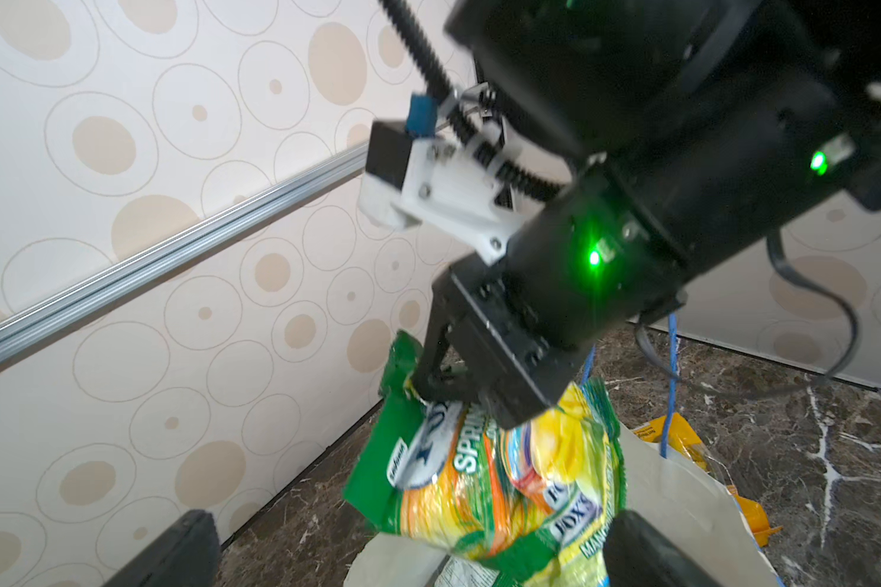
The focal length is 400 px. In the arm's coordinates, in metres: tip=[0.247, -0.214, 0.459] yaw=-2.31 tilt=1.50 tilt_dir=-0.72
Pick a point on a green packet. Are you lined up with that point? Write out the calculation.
Green packet: at (513, 498)
Going straight down, the gripper lands: below the picture
Offset right in the picture ≈ 0.027 m
Offset up in the picture ≈ 0.064 m
Picture right, in the arm's axes = (cos(yaw), sin(yaw)) = (cos(-2.31), sin(-2.31)) = (-0.674, -0.739)
Picture up, in the arm's axes = (-sin(yaw), cos(yaw)) = (0.739, -0.674)
Move = offset right · picture right + offset up · picture up = 0.027 · (-0.674, -0.739) + 0.064 · (0.739, -0.674) = (0.029, -0.063) m
New position = tip + move = (0.247, -0.214) + (0.029, -0.063) = (0.276, -0.277) m
Distance to move = √(0.029² + (-0.063)²) = 0.069 m
Lined up (within 0.02 m)? 0.069 ≥ 0.02, so no
